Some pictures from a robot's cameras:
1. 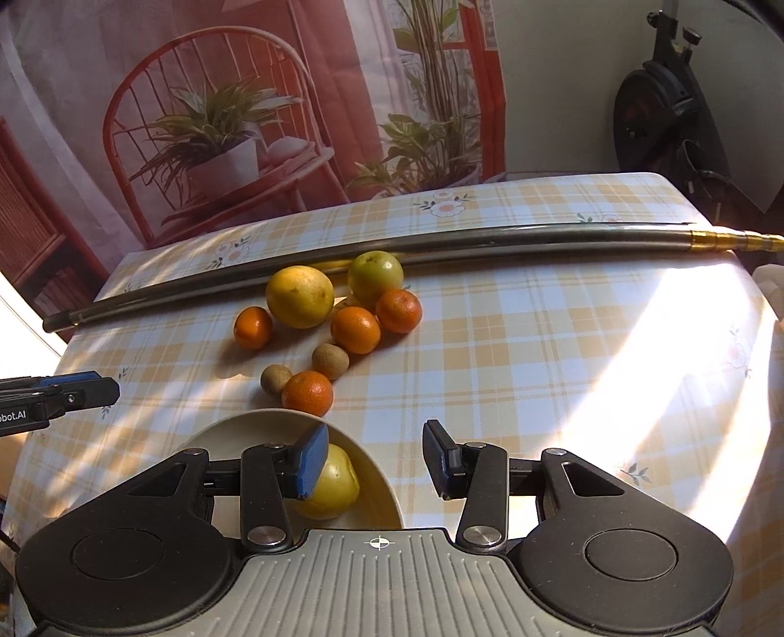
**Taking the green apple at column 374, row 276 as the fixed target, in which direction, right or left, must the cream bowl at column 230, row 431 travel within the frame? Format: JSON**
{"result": "right"}

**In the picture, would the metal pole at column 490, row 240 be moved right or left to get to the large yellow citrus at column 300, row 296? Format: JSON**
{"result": "left"}

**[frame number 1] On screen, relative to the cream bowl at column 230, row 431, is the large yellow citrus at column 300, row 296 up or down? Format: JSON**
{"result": "up"}

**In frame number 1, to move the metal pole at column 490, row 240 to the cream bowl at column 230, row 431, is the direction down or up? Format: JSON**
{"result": "down"}

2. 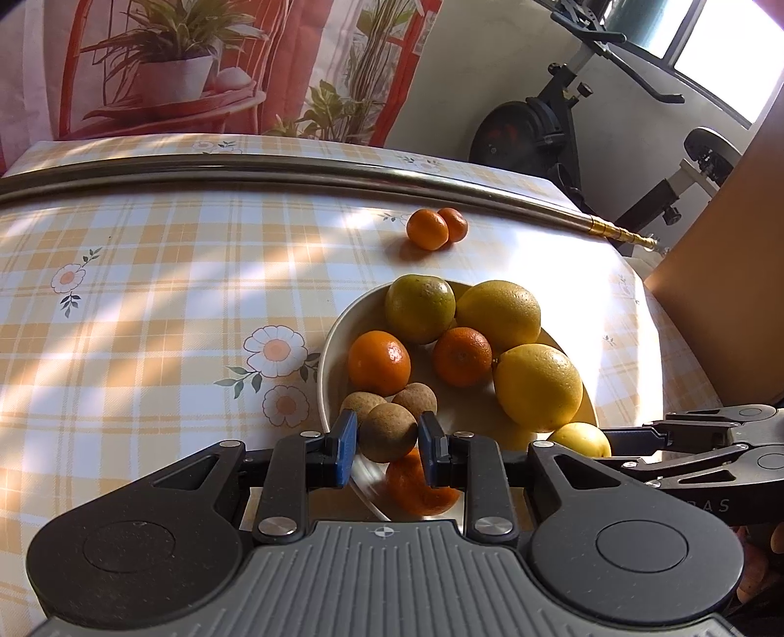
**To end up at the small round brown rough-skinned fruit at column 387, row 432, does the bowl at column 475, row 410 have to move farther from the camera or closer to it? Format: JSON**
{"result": "closer"}

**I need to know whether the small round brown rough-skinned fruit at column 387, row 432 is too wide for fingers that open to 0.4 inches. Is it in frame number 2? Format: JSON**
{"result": true}

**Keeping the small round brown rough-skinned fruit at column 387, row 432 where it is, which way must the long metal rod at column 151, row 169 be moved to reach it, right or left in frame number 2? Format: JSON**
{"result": "right"}

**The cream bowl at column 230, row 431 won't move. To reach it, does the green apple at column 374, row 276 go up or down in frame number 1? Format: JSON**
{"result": "down"}

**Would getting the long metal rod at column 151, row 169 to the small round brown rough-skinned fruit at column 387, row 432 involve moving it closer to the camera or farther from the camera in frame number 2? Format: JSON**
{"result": "closer"}

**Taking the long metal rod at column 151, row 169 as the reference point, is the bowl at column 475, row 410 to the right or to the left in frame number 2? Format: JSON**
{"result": "right"}

